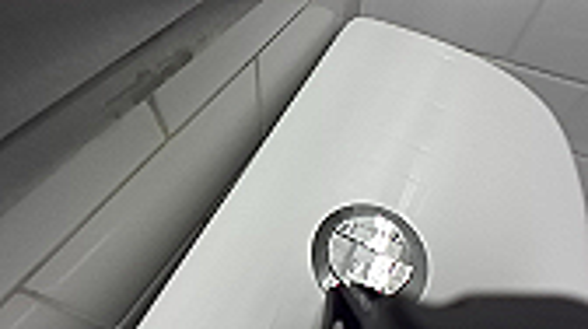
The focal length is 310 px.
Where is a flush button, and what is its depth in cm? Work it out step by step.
Position in the image: (369, 250)
Opposite edges: (312, 242), (424, 255)
Apparent size = √((424 - 312)² + (255 - 242)²) = 113 px
True size ≈ 6.1 cm
Distance from the camera = focal length · true size / apparent size = 310 · 6.1 / 113 = 16.7 cm
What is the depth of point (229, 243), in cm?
18.3
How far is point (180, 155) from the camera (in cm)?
17.6
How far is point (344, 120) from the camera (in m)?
0.24
